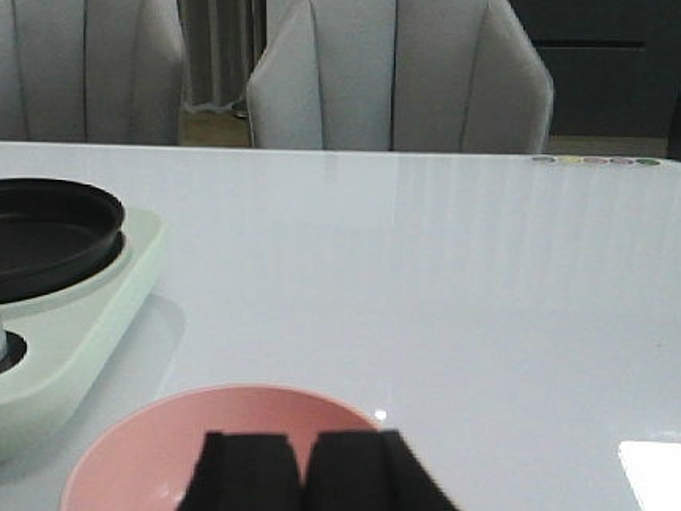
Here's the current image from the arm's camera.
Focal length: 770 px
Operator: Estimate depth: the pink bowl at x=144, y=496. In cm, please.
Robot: 32.9 cm
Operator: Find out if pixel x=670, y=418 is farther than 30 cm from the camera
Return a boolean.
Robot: true
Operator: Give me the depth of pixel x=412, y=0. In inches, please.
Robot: 52.8 in
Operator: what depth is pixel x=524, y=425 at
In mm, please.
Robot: 437 mm
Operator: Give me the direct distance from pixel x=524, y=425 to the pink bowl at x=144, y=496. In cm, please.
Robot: 21.6 cm
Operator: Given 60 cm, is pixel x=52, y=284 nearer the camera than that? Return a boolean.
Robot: true
